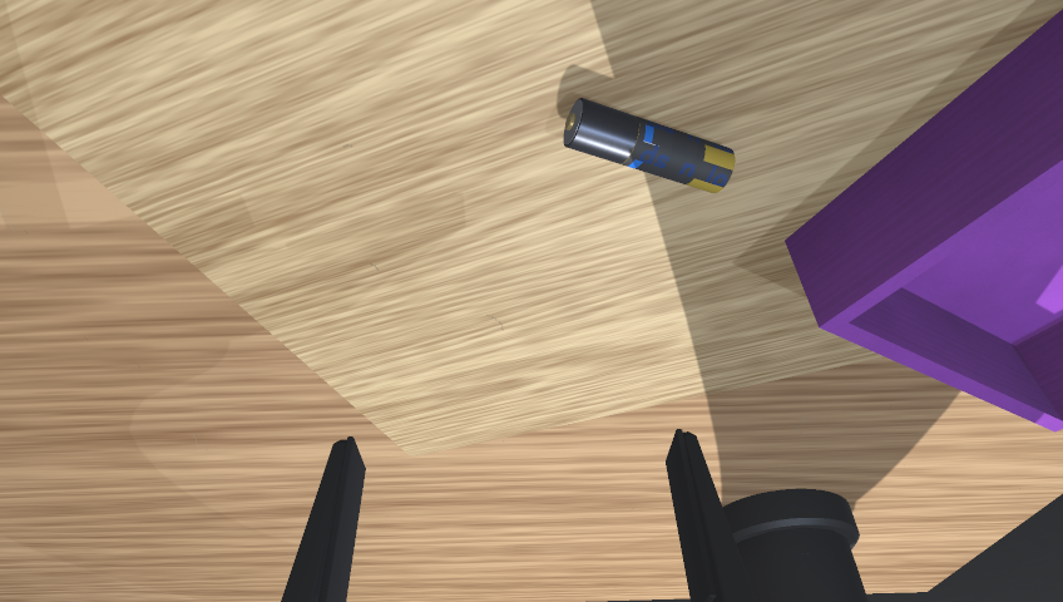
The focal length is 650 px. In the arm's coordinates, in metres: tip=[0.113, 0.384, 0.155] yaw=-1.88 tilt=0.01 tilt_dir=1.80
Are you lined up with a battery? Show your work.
Battery: pixel (647, 146)
Where the gripper would land: (514, 140)
Error right in the image ≈ 0.037 m
Error up in the image ≈ 0.008 m
Image right, in the arm's axes = (cos(yaw), sin(yaw)) = (cos(-1.88), sin(-1.88)) = (-0.304, -0.953)
Image up, in the arm's axes = (-sin(yaw), cos(yaw)) = (0.953, -0.304)
Move = error right · image right + error up · image up = 0.037 · (-0.304, -0.953) + 0.008 · (0.953, -0.304) = (-0.004, -0.038) m
Target = tip + move = (0.113, 0.384) + (-0.004, -0.038) = (0.109, 0.346) m
Length of the move = √((-0.004)² + (-0.038)²) = 0.038 m
Lined up (within 0.02 m)? 0.038 ≥ 0.02, so no
